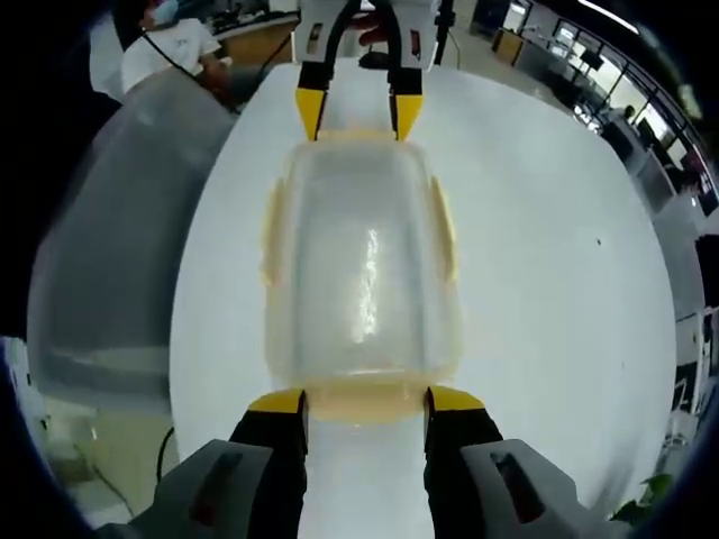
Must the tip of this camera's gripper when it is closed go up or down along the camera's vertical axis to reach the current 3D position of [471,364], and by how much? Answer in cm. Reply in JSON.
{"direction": "down", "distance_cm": 2.4}

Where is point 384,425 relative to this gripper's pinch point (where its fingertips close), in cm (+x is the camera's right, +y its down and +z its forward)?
(0.6, 7.0, 4.6)

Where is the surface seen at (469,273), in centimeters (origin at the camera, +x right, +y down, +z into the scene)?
(10.3, -0.4, 21.7)

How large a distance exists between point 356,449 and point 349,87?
51.2 centimetres

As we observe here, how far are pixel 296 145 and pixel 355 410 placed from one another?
299 millimetres

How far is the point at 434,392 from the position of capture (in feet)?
0.32

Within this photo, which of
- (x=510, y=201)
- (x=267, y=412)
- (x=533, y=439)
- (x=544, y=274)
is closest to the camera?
(x=267, y=412)

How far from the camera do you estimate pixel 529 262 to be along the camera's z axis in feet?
0.73

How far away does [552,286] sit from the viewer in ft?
0.71

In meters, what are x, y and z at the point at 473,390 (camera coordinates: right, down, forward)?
(0.099, 0.103, 0.182)

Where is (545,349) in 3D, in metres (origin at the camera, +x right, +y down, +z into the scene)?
(0.195, 0.078, 0.192)

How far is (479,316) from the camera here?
204mm

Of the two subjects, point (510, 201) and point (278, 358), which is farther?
point (510, 201)

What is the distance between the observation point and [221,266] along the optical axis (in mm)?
214

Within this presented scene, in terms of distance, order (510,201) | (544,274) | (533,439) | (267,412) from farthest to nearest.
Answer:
1. (510,201)
2. (544,274)
3. (533,439)
4. (267,412)

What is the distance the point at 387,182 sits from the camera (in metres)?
0.20

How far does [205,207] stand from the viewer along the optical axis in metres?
0.24

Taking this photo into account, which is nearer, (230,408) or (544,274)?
(230,408)

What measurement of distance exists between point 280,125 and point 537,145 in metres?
0.45

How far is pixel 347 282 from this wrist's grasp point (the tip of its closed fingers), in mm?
73

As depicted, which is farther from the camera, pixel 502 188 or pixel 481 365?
pixel 502 188

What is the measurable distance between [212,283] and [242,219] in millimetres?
76

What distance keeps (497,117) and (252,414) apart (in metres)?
0.52

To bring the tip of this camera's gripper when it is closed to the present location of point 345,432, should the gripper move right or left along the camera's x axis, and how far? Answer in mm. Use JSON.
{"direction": "left", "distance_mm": 27}

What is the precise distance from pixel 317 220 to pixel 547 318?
25.9 cm

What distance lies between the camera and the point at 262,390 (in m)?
0.18

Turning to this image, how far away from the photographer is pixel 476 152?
27.6 centimetres
